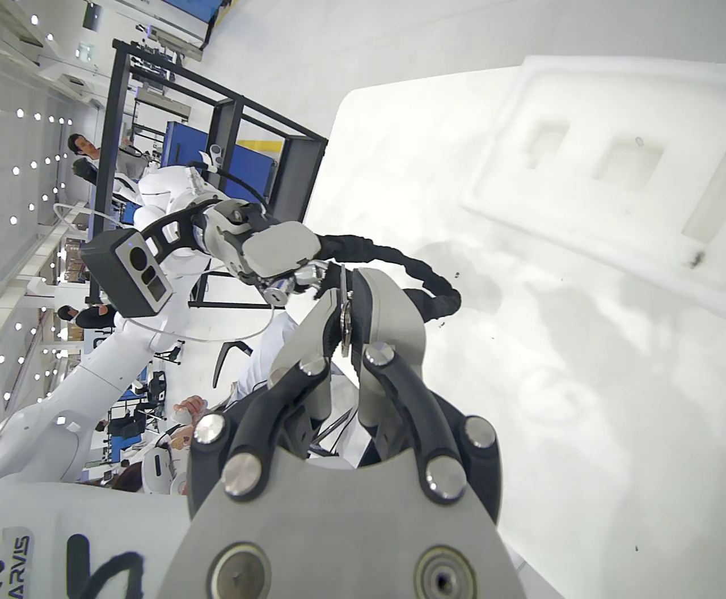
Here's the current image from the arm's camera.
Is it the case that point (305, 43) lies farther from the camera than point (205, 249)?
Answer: yes
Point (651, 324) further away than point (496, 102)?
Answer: no
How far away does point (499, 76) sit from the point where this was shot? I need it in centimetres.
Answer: 39.2
